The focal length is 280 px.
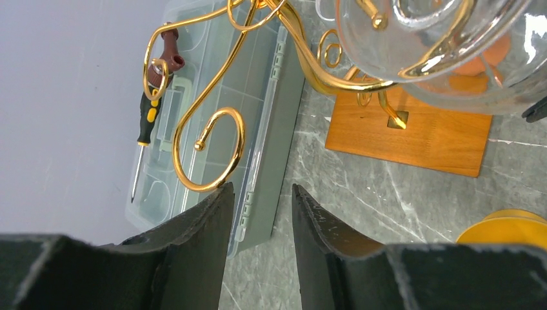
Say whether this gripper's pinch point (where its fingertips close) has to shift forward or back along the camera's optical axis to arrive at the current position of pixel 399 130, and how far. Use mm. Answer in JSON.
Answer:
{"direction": "forward", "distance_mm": 246}

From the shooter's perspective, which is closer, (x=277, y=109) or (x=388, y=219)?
(x=388, y=219)

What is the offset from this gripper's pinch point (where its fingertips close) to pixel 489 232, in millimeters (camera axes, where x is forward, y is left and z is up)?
(59, -171, -40)

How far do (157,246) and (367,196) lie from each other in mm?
408

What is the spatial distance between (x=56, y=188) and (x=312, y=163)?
0.443m

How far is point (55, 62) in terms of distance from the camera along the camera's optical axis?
1.416 feet

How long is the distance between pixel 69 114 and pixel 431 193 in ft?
1.883

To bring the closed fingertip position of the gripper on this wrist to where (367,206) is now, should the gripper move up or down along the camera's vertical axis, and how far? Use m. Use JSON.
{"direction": "down", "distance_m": 0.061}

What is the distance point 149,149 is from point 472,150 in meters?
0.467

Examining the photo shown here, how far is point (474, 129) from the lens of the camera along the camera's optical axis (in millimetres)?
338

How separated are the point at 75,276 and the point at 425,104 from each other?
422 mm

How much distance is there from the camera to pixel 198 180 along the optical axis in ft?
1.301

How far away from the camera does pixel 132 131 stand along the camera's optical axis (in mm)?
535

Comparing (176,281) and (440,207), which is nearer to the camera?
(176,281)

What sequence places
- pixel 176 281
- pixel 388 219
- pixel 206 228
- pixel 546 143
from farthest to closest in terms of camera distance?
pixel 388 219 > pixel 546 143 > pixel 206 228 > pixel 176 281

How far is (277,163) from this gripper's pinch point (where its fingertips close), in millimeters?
356

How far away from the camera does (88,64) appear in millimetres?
462

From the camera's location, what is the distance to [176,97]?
1.403ft

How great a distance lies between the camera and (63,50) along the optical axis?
1.426 ft

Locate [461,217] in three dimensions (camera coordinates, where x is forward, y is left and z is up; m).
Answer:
(0.353, -0.242, -0.078)

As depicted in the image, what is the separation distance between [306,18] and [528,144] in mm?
417

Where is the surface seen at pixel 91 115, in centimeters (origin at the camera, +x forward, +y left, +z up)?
(48.1, 31.6, 7.2)

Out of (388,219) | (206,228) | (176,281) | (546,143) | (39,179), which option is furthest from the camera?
(39,179)

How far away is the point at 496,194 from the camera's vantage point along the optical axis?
13.13 inches

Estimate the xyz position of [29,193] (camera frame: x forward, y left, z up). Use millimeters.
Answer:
(444, 391, -59)

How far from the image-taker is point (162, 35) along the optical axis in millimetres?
438

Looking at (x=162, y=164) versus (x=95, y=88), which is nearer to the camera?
(x=162, y=164)
